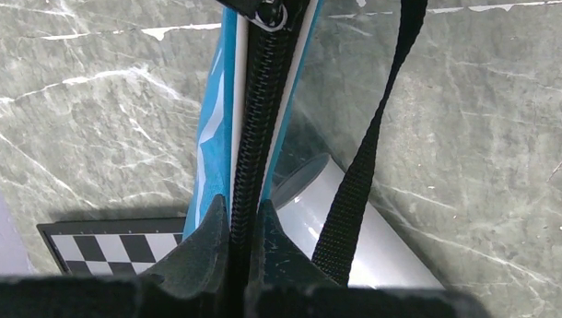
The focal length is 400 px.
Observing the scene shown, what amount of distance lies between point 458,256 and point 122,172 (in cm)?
31.9

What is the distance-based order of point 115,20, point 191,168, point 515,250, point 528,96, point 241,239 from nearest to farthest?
point 241,239, point 528,96, point 515,250, point 115,20, point 191,168

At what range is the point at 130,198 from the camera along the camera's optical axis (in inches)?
16.16

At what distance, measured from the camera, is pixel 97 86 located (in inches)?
14.16

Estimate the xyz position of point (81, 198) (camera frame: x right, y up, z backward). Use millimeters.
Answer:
(-224, -44, -436)

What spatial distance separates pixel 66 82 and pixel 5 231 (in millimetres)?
261

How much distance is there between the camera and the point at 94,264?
446 millimetres

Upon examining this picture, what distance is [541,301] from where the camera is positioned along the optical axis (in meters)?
0.31

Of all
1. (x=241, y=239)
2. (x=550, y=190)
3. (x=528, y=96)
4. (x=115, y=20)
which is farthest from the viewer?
(x=115, y=20)

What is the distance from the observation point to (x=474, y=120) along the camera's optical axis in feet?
0.89

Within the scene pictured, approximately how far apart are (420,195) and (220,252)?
9.64 inches

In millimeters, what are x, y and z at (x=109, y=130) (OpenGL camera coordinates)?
(-167, 28, -379)

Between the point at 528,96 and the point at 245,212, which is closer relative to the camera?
the point at 245,212

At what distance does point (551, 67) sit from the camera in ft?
0.80

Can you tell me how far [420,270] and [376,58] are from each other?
0.16 metres

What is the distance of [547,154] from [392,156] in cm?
9.8

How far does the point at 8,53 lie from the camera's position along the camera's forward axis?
1.238 feet

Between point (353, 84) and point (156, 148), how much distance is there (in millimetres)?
194

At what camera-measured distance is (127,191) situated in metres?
0.41

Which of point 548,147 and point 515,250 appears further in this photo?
point 515,250

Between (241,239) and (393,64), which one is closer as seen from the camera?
(241,239)

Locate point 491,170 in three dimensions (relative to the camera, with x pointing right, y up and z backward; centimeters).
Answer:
(14.6, -0.8, -28.0)

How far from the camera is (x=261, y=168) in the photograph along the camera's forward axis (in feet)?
0.34
